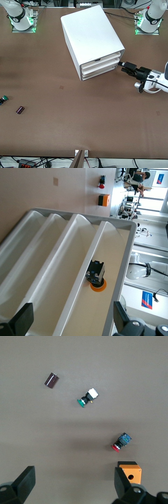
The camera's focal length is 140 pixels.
The range from the camera to the button located at <96, 276> is 10 inches.
Relative to the end effector, the button located at <96, 276> falls on the right.
